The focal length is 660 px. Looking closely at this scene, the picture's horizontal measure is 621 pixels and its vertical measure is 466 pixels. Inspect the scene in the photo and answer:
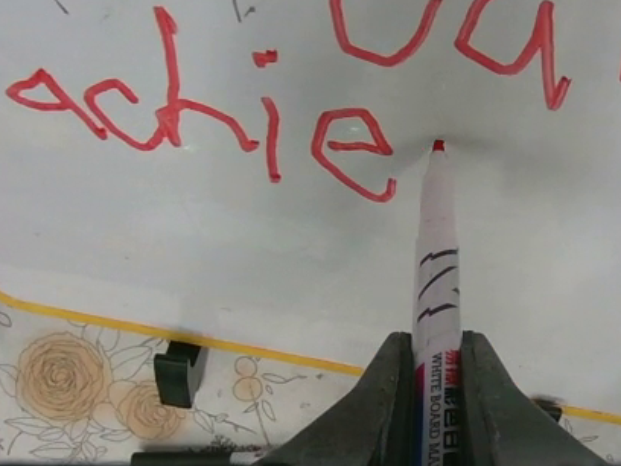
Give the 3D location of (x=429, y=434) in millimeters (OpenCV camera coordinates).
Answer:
(20, 34, 109)

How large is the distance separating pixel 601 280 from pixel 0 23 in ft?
0.605

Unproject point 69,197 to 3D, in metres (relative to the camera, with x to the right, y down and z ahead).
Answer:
(-0.075, -0.011, 0.229)

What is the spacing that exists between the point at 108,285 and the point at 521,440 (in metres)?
0.198

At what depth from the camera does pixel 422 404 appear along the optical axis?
11.5cm

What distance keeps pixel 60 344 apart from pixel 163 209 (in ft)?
0.395

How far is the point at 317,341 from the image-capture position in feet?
0.874

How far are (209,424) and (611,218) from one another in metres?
0.201

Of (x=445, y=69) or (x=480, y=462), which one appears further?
(x=445, y=69)

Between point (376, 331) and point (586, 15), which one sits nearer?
point (586, 15)

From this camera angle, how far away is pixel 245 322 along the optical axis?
266 millimetres

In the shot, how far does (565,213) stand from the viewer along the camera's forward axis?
0.608 ft

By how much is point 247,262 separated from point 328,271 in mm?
28

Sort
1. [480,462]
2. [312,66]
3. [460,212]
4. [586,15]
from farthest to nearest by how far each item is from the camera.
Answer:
[460,212] → [312,66] → [586,15] → [480,462]

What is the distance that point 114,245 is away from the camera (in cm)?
24.3

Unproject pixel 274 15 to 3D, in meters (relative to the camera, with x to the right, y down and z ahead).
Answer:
(-0.008, -0.051, 0.162)

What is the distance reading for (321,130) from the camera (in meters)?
0.184

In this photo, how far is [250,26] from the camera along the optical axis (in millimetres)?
166

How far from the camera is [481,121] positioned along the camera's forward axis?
0.169 m

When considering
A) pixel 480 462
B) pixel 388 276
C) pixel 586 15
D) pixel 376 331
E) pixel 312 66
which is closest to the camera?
pixel 480 462

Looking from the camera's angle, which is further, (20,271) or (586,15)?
(20,271)

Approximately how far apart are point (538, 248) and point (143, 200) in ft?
0.413

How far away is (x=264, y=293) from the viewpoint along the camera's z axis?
9.76 inches
